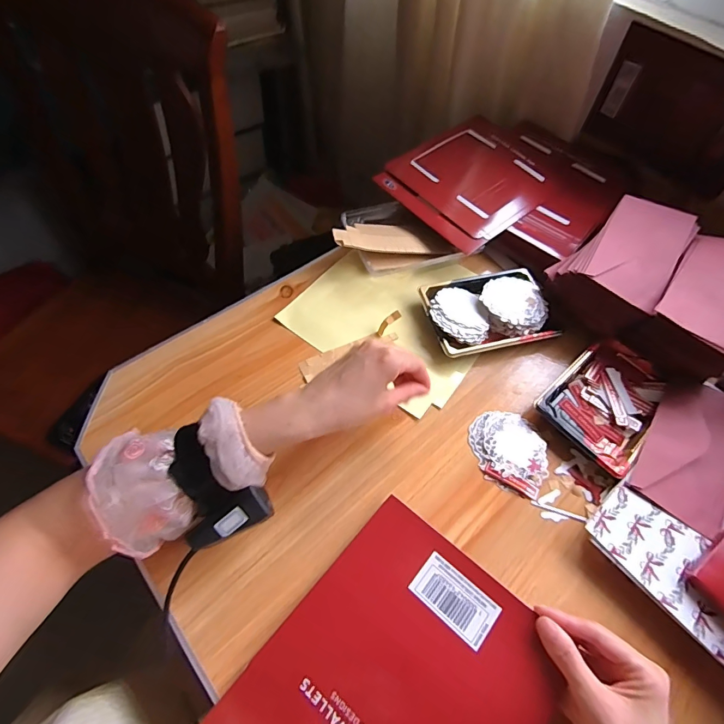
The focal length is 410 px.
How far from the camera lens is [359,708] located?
1.043 feet

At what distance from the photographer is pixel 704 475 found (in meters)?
0.428

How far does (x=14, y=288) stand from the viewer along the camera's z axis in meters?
1.055

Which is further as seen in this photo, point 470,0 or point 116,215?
point 116,215

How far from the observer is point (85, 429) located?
0.432 m

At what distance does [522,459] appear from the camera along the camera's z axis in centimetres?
45.0

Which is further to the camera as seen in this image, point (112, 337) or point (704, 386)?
point (112, 337)

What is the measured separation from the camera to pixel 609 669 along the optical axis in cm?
31.5

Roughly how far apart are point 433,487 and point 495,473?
70 mm

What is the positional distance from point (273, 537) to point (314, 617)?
7.9cm

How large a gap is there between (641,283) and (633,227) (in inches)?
3.55

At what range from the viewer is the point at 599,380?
0.500m

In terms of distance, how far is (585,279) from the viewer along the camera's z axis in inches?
19.50

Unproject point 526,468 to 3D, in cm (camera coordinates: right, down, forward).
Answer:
(17.8, 11.4, 44.5)

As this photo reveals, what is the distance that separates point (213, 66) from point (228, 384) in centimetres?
42.9

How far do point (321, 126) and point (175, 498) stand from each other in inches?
43.14

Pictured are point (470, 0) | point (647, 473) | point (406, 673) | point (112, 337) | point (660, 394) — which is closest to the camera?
point (406, 673)

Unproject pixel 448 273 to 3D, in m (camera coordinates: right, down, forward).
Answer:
(0.123, -0.126, 0.585)

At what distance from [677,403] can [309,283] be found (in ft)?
1.554

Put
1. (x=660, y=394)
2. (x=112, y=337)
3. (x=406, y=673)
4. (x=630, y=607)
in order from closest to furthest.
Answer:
(x=406, y=673) → (x=630, y=607) → (x=660, y=394) → (x=112, y=337)

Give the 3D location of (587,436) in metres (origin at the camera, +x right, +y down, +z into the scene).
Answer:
(0.260, 0.086, 0.474)

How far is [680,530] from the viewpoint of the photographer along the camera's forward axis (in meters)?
0.403

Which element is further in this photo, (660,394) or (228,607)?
(660,394)
